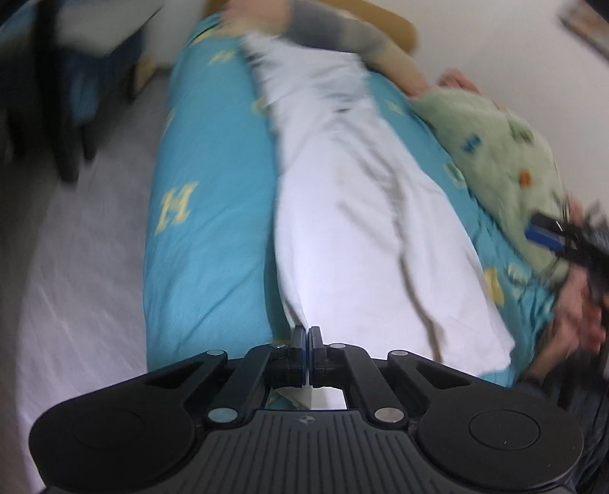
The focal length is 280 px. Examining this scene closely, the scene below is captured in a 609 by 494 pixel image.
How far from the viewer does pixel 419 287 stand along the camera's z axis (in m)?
0.30

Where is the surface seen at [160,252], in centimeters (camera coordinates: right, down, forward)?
(-14.9, -1.2, 26.2)

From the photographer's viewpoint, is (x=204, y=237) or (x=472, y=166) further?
(x=472, y=166)

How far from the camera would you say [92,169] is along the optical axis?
0.64m

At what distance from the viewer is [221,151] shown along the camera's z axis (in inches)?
12.89

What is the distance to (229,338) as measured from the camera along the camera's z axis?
23.2cm

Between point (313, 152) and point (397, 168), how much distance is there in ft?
0.45

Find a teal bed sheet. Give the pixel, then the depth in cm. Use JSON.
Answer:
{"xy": [206, 236], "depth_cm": 26.8}

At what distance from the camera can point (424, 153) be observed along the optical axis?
1.825 ft

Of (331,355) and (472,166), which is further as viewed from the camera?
(472,166)

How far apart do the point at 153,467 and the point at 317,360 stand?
79 millimetres

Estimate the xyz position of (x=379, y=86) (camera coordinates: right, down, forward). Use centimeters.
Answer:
(19.3, -47.1, 63.0)

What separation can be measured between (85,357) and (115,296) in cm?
16.3

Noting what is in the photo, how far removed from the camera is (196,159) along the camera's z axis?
312mm

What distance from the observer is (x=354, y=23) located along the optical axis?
607 mm

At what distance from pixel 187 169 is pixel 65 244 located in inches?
20.89

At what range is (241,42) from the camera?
493 mm

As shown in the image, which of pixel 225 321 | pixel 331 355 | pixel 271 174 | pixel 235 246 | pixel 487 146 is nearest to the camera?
pixel 331 355
